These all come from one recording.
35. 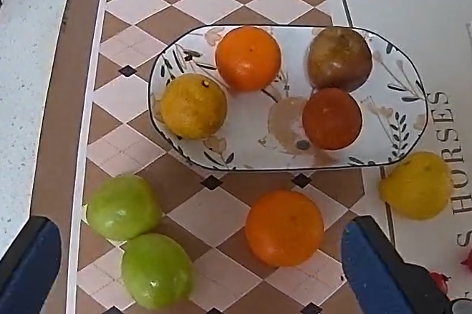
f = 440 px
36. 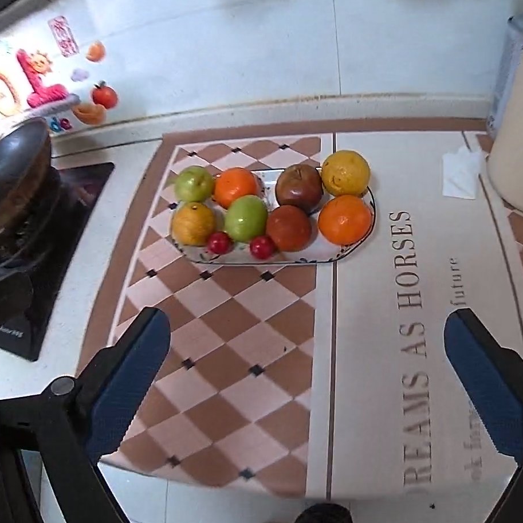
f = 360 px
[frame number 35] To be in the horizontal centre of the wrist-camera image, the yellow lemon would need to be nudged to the left.
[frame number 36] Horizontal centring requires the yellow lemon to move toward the left.
